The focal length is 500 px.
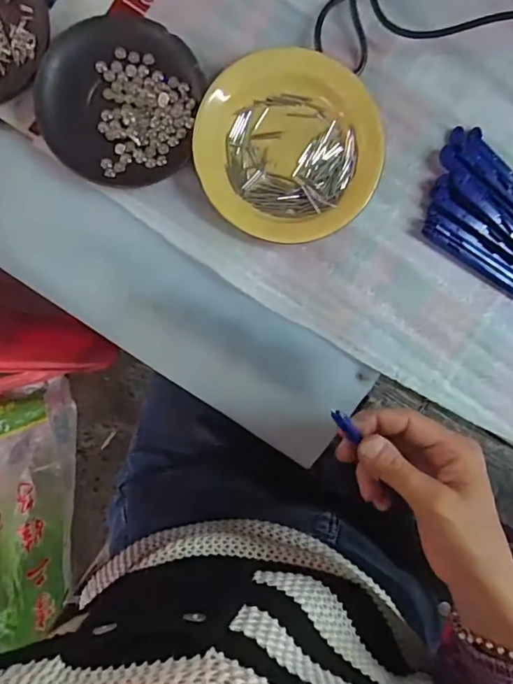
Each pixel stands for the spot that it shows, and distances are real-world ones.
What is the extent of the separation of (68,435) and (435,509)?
28.81 inches

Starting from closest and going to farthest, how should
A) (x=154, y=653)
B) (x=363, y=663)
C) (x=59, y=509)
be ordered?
1. (x=154, y=653)
2. (x=363, y=663)
3. (x=59, y=509)

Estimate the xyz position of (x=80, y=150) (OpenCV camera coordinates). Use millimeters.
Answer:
(-126, -137, 356)

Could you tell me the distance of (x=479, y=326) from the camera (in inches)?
15.04

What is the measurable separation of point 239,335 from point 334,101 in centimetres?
17.6

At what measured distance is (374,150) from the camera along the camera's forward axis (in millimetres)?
358

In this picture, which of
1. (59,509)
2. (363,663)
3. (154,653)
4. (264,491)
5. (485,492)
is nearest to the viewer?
(154,653)

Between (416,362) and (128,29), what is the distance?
0.32 m

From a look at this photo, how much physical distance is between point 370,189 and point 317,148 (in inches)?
2.03

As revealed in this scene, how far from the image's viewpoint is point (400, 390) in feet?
1.27

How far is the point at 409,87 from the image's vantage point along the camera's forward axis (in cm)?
37.9

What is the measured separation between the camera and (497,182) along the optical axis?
0.37 metres

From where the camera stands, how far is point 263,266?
0.37 m

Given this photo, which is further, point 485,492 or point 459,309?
point 459,309

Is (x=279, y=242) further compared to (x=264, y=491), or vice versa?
(x=264, y=491)

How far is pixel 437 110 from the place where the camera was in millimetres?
379

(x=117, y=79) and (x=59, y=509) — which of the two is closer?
(x=117, y=79)

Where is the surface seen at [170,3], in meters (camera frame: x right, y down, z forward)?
(-0.063, -0.250, 0.369)

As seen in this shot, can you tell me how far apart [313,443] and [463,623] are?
0.493 feet

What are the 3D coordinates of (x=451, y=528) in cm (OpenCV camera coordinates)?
(11.0, 10.5, 28.1)

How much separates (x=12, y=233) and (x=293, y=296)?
0.676 feet

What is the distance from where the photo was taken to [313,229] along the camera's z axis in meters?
0.37

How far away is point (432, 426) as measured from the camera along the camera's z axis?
31.3cm
